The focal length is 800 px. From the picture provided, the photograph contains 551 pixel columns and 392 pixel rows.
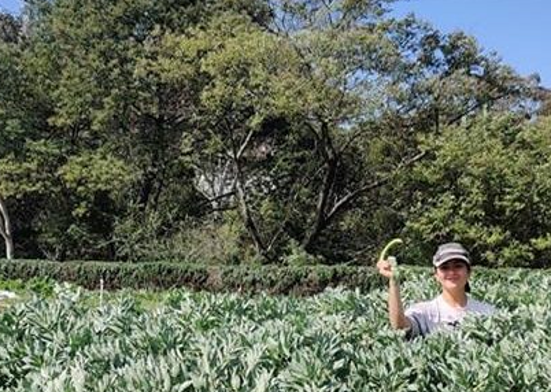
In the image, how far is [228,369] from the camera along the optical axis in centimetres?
238

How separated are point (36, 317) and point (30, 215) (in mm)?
18921

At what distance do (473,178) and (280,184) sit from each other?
194 inches

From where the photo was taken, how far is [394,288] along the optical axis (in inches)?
129

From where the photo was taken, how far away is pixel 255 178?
19942 mm

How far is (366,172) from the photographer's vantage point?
18829 mm

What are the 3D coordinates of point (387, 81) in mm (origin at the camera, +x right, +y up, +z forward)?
(2261, 2340, 16540)

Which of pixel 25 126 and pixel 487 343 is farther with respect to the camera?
pixel 25 126

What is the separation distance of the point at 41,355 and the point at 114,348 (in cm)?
25

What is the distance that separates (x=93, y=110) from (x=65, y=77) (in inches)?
44.5

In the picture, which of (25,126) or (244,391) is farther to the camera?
(25,126)

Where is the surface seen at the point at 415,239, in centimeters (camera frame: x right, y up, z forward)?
(300, -92, 1764)

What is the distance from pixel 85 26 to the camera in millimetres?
19104

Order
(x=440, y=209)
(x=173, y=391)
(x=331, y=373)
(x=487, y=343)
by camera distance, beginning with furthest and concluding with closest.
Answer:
(x=440, y=209) > (x=487, y=343) > (x=331, y=373) > (x=173, y=391)

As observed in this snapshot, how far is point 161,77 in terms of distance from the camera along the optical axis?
722 inches

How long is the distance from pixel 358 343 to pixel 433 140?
1442 centimetres

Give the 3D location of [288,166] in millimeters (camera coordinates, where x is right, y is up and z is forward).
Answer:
(307, 728, 19741)

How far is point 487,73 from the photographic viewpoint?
719 inches

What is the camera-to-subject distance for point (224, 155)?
1971cm

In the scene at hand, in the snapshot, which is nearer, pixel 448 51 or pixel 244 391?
pixel 244 391

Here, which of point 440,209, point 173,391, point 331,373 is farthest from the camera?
point 440,209

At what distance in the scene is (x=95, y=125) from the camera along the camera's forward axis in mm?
18946

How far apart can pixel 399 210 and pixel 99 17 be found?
8.52m
